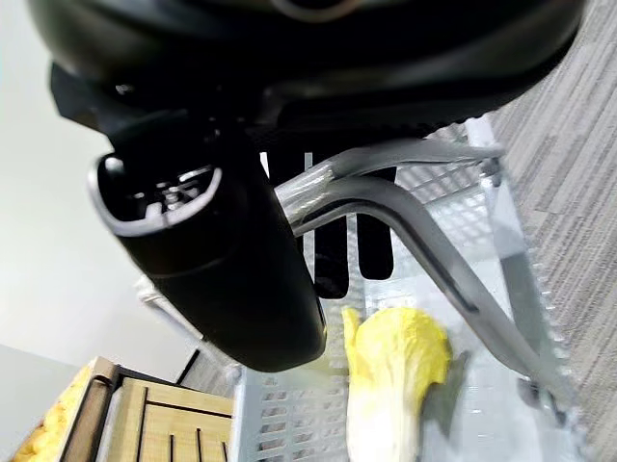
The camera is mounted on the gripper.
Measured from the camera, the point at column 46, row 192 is 137.8 centimeters away.
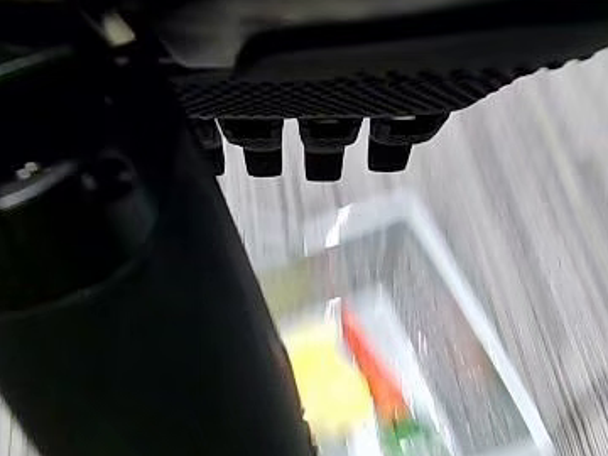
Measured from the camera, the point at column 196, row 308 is 6.3 centimeters away.
